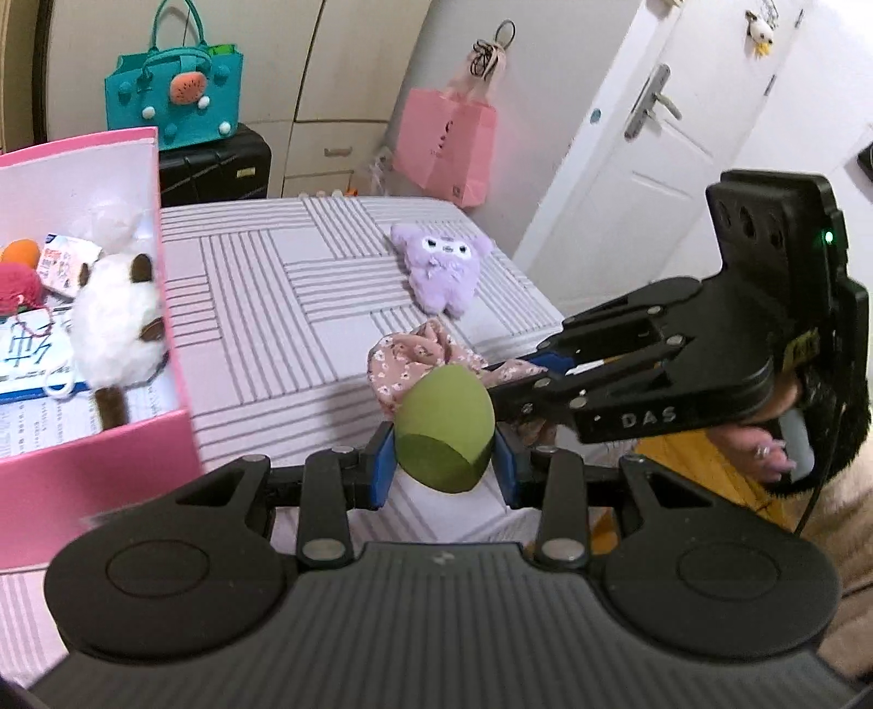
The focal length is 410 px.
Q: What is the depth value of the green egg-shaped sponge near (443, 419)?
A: around 0.133 metres
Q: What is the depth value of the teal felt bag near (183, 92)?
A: around 0.539 metres
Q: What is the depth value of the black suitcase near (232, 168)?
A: around 0.738 metres
